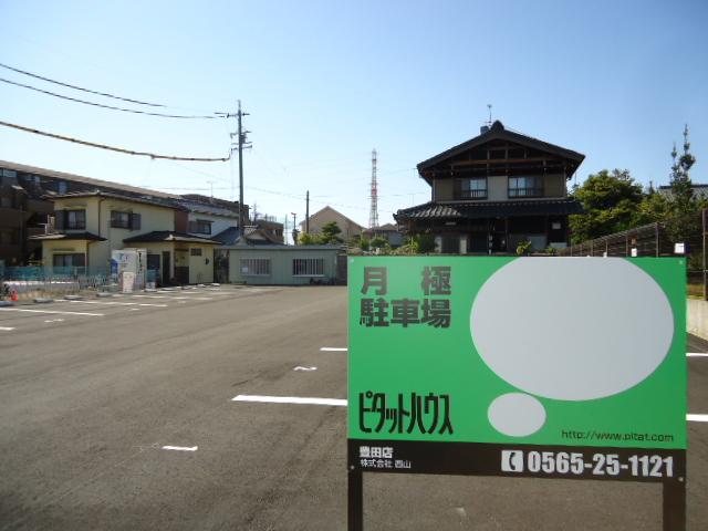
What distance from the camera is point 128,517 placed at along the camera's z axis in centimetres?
285

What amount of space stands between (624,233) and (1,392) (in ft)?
41.7

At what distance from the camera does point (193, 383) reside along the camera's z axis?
6.11m

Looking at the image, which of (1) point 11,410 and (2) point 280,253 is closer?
(1) point 11,410

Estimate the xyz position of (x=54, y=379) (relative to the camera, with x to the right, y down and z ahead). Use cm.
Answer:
(-410, 157, 635)

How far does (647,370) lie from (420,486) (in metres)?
1.85

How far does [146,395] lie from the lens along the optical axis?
5.54 m

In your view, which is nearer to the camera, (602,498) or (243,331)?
(602,498)

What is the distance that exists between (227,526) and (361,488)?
1.08m

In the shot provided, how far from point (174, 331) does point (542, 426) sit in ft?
33.5

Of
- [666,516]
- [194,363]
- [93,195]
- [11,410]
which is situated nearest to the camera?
[666,516]

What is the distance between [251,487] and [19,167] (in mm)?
44350

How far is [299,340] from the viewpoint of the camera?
31.0ft

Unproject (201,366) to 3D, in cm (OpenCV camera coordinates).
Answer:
(-233, 155, 710)

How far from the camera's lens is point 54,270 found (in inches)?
982

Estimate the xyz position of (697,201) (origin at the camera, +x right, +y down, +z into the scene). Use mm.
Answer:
(18586, -3442, 25078)

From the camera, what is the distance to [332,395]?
5516 mm

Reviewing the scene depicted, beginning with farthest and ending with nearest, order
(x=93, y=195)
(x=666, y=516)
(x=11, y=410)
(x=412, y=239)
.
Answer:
(x=93, y=195) > (x=412, y=239) > (x=11, y=410) > (x=666, y=516)

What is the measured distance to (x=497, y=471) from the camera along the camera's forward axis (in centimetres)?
209

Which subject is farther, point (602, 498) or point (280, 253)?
point (280, 253)

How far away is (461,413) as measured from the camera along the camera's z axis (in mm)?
2131

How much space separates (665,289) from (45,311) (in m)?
17.7

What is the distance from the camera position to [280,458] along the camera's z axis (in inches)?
146
